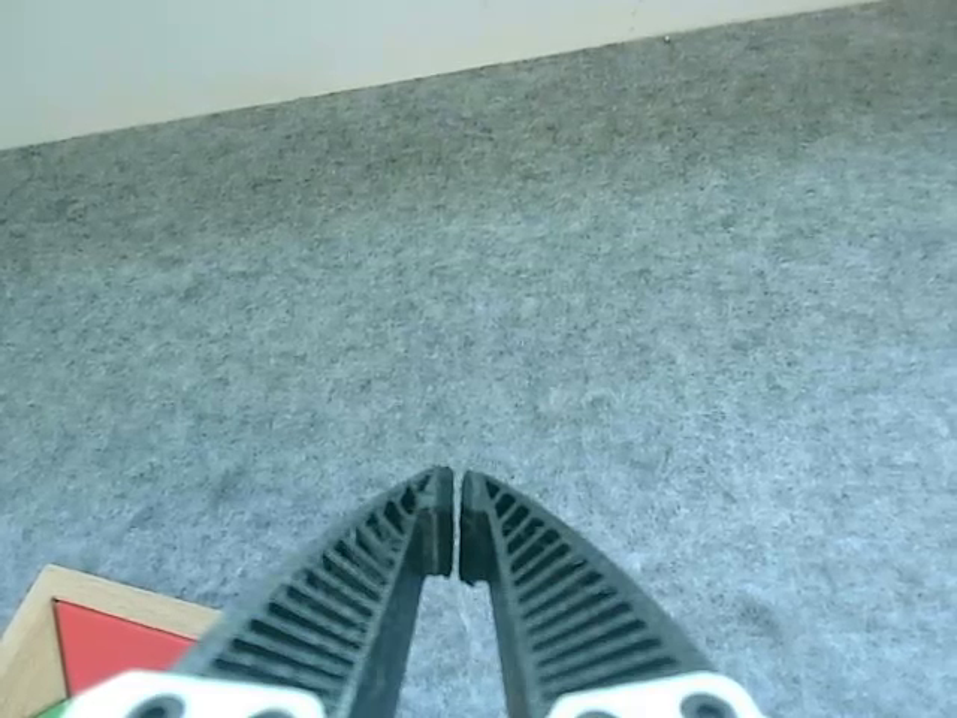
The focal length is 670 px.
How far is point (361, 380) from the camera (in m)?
0.26
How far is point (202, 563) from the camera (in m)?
0.23
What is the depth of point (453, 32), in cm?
35.2
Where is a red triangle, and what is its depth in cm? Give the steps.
Location: (100, 643)
Edge pixels: (60, 649), (169, 633)
Size in pixels = sqrt((169 - 60)^2 + (649 - 633)^2) = 110 px
Physical size ≈ 3.6 cm
Depth = focal length * physical size / size in pixels = 670 * 3.6 / 110 = 21.9 cm
